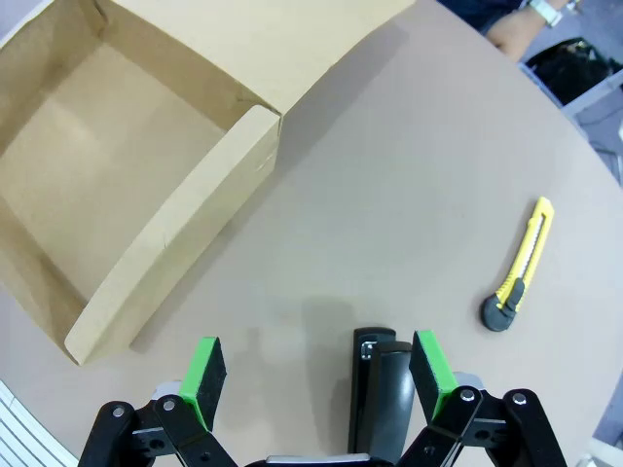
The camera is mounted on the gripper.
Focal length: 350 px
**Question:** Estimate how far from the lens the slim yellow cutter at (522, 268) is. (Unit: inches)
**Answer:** 11.4 inches

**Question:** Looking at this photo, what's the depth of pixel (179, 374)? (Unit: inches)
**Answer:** 9.4 inches

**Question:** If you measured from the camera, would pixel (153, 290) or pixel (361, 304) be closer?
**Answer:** pixel (153, 290)

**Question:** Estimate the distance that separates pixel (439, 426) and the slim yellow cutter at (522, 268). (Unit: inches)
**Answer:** 10.4 inches

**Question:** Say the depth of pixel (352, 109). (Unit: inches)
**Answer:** 11.4 inches

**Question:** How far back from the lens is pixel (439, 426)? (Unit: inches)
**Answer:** 3.2 inches

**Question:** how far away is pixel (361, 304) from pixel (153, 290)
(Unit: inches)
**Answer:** 6.0 inches

